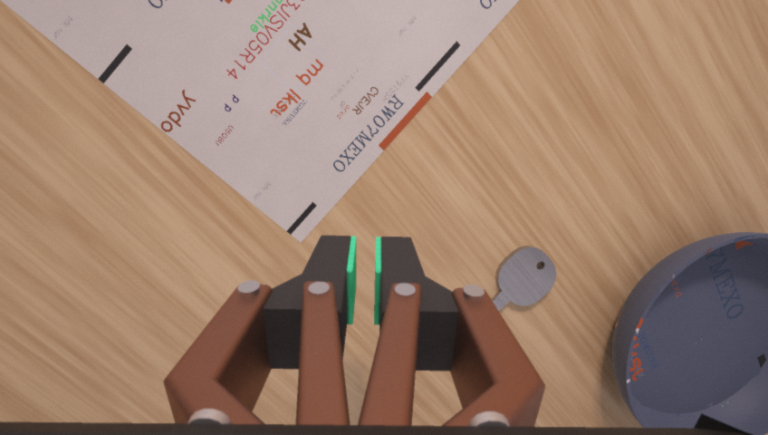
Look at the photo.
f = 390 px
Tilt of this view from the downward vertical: 14 deg
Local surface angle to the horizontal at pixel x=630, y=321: 81 deg
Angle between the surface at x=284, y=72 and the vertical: 90 deg
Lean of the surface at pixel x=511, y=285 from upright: 90 deg
